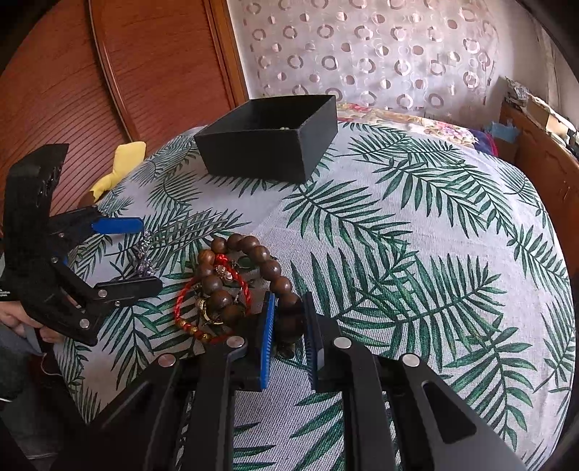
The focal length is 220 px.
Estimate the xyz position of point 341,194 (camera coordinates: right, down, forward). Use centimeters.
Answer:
(4.6, -4.4, 18.7)

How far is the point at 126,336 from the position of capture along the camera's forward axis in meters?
0.128

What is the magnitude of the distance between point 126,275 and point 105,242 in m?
0.095

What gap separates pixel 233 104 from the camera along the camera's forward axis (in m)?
1.178

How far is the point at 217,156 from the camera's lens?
0.722 ft

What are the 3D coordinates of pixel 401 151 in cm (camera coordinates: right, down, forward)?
(13.3, -11.0, 22.3)

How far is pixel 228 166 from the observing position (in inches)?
8.94

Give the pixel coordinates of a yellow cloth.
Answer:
(118,169)

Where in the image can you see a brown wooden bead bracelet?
(250,279)

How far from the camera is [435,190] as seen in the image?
17.3 cm

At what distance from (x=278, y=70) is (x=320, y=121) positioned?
210.7 cm

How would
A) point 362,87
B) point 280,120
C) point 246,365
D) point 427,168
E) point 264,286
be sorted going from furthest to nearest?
point 362,87 → point 280,120 → point 427,168 → point 264,286 → point 246,365

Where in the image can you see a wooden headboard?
(109, 73)

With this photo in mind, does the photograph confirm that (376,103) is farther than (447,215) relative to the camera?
Yes

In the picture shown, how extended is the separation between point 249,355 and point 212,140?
20.6 cm

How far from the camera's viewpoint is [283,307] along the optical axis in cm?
11.5

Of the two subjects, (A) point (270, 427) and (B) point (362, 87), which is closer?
(A) point (270, 427)

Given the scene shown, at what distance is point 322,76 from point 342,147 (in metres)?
1.929

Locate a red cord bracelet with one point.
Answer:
[192,315]

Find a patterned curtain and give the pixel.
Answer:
[380,54]

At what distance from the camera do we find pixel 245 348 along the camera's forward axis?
0.249ft

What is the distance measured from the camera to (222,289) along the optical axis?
0.466ft
